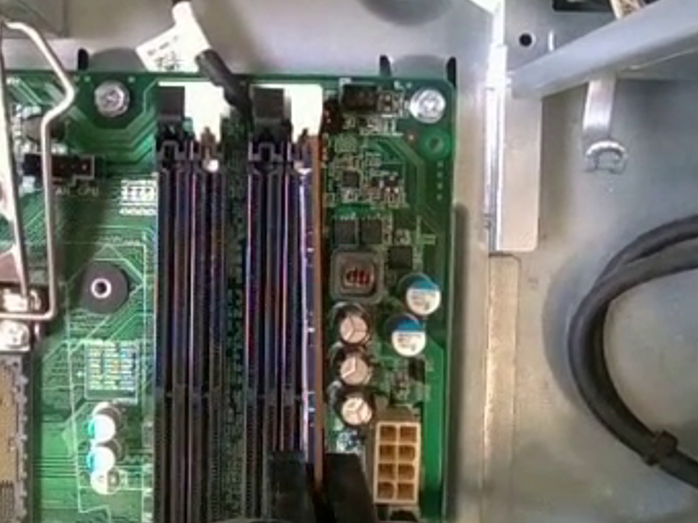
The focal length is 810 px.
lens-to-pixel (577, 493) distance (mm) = 216
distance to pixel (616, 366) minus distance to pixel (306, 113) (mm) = 46
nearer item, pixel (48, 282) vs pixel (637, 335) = pixel (48, 282)
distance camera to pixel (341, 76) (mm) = 185
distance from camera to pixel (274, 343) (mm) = 178
